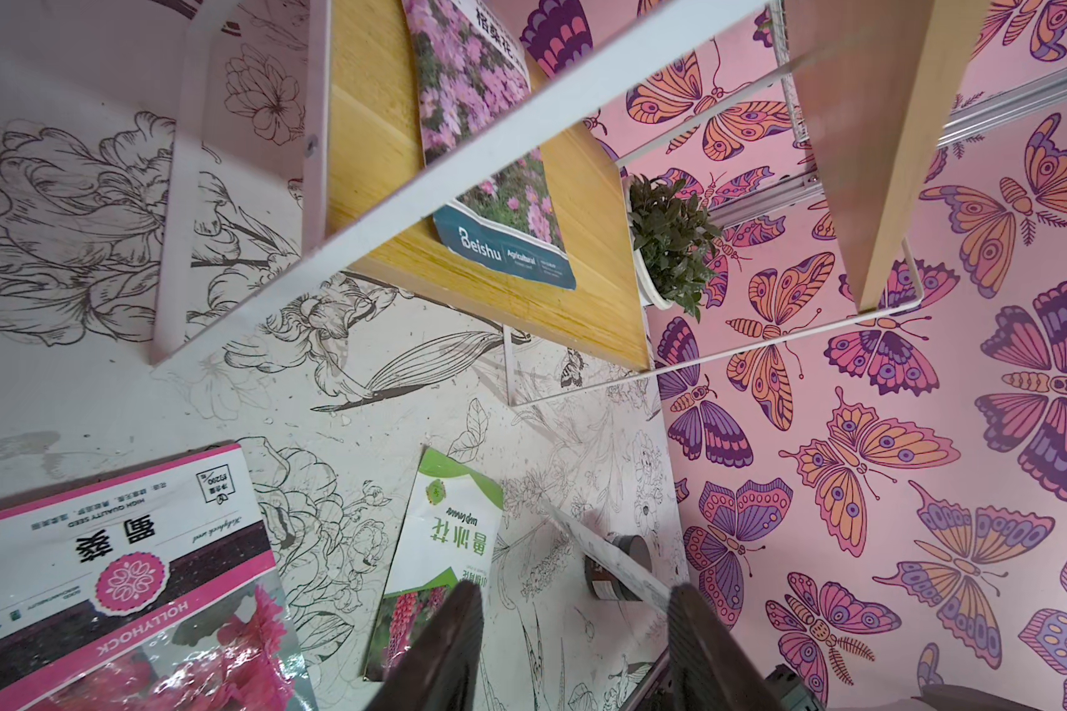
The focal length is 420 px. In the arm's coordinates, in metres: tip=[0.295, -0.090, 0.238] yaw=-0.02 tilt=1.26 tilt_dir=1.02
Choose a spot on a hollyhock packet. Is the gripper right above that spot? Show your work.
Hollyhock packet: at (152, 646)
Going straight down, the gripper lands at: (178, 607)
Offset right in the image ≈ -0.005 m
Offset up in the image ≈ -0.015 m
Image right, in the arm's axes = (cos(yaw), sin(yaw)) = (cos(-0.02), sin(-0.02)) = (1.000, -0.020)
Image up, in the arm's axes = (-sin(yaw), cos(yaw)) = (0.020, 1.000)
Move = offset right · image right + offset up · image up = -0.005 · (1.000, -0.020) + (-0.015) · (0.020, 1.000) = (-0.005, -0.015) m
Target = tip + move = (0.295, -0.090) + (-0.005, -0.015) = (0.290, -0.105) m
Length of the move = √((-0.005)² + (-0.015)²) = 0.016 m
Lined up (within 0.02 m)? 0.016 < 0.02, so yes
